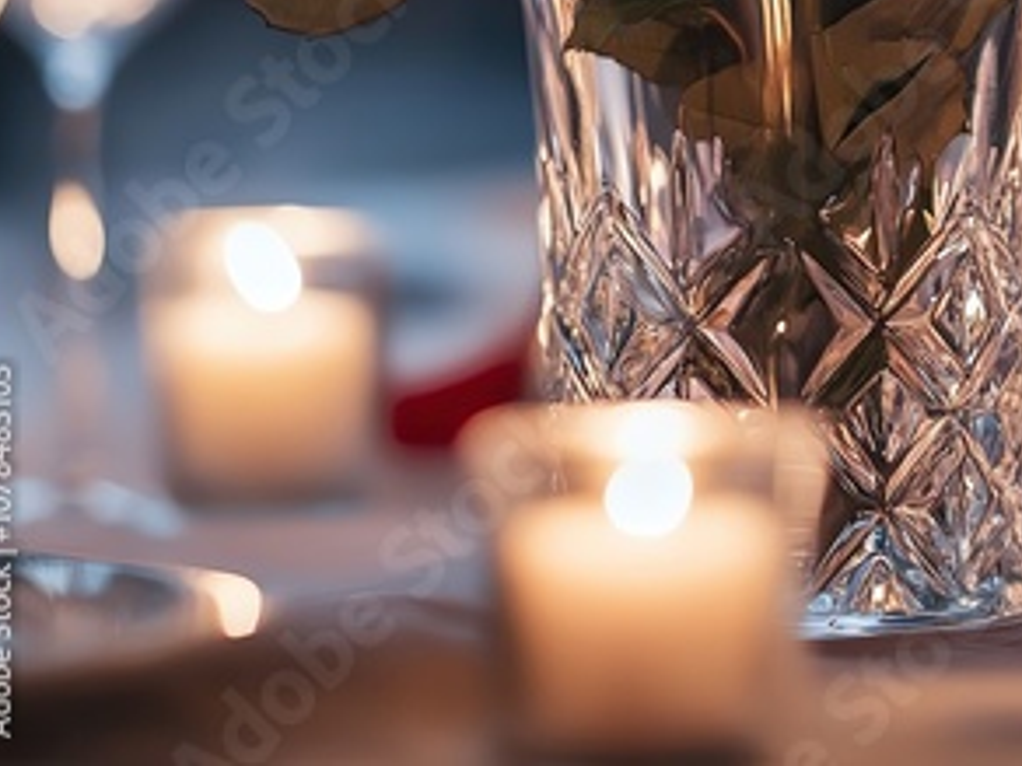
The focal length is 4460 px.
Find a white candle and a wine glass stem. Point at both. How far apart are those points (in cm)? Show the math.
White candle: at (642, 613), depth ≈ 71.0 cm
Wine glass stem: at (78, 292), depth ≈ 101.4 cm
Difference across the image ≈ 13.1 cm
Depth difference = 101.4 − 71.0 = 30.4 cm
Straight-line distance = √(difference across the image² + depth difference²) = √(13.1² + 30.4²) = 33.1 cm
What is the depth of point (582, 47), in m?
0.812
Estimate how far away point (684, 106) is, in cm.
80.7
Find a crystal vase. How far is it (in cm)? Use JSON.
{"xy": [820, 229], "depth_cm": 80.8}
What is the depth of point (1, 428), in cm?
93.6
